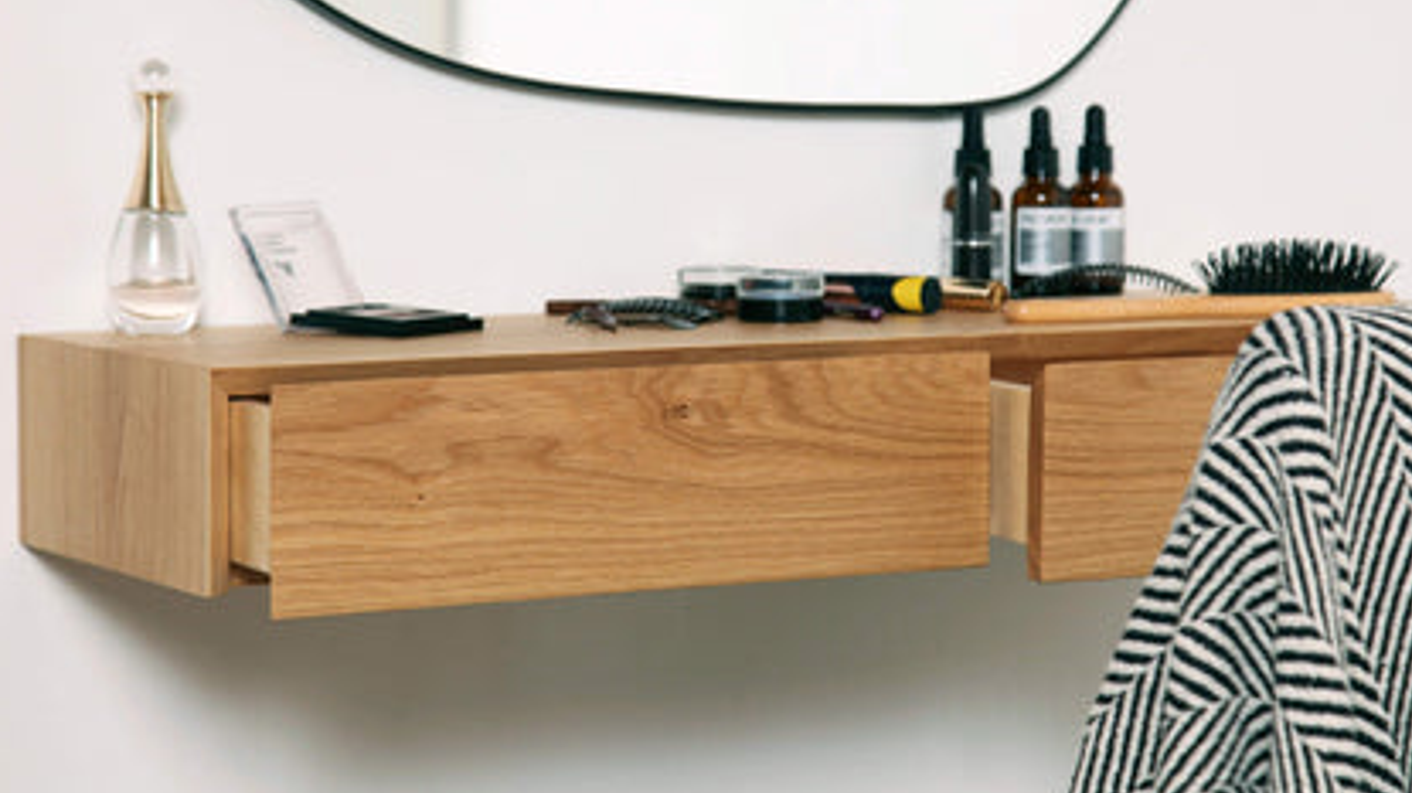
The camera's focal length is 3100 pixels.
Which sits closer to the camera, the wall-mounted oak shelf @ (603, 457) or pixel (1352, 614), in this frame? pixel (1352, 614)
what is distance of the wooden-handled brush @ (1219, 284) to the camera 1.74 metres
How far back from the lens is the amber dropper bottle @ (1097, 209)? 1.79 metres
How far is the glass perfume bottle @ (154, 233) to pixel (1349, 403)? 0.69 metres
